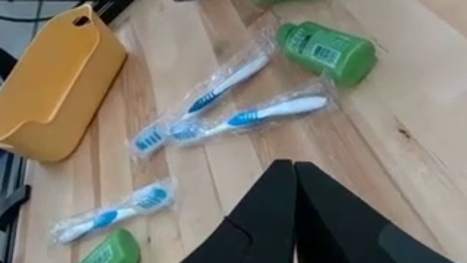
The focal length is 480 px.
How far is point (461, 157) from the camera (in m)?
0.279
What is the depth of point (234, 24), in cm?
52.6
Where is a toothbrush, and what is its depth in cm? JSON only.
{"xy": [187, 132], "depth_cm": 44.4}
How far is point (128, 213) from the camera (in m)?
0.435
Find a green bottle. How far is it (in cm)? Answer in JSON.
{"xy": [334, 53], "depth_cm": 35.9}
